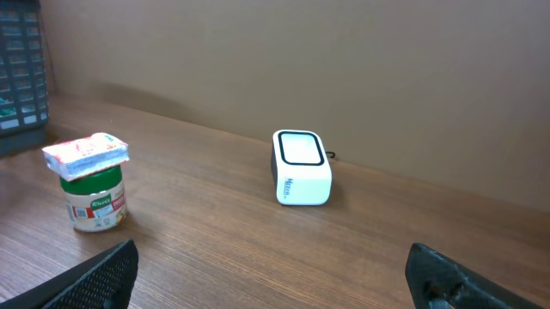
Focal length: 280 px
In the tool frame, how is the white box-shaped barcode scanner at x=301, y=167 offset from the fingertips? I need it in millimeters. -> In the end effector's own frame, reaching the white box-shaped barcode scanner at x=301, y=167 takes a move of 44 millimeters right, 134 millimeters down and 326 millimeters forward.
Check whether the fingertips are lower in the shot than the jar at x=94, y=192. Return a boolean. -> True.
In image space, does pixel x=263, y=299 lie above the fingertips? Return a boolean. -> False.
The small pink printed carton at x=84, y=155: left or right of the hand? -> The side of the gripper that the small pink printed carton at x=84, y=155 is on is the left.
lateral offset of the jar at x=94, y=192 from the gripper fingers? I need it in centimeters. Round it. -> Lining my fingers up with the jar at x=94, y=192 takes a sideways move of 21 centimeters left.
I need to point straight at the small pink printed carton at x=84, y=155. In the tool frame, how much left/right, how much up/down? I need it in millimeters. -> The alignment correction needed for the small pink printed carton at x=84, y=155 in the gripper's frame is 210 millimeters left and 58 millimeters down.
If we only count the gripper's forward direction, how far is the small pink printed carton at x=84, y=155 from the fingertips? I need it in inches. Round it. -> To be level with the small pink printed carton at x=84, y=155, the gripper must still advance 8 inches.
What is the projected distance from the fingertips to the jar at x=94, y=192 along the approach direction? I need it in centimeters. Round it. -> To be level with the jar at x=94, y=192, the gripper must still advance 21 centimeters.
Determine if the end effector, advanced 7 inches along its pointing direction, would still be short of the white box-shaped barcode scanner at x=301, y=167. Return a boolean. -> True
